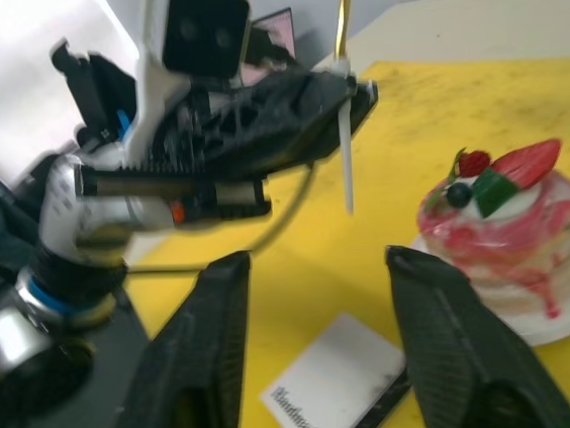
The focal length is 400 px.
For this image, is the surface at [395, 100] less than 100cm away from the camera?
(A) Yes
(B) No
A
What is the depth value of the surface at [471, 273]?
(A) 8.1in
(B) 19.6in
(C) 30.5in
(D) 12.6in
A
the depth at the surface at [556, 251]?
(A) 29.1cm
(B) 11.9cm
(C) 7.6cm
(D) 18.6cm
D
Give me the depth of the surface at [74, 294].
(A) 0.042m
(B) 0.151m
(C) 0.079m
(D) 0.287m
D
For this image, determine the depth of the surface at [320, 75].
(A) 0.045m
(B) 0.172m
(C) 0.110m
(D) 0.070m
C
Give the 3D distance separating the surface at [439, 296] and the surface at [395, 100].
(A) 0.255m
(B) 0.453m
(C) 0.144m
B
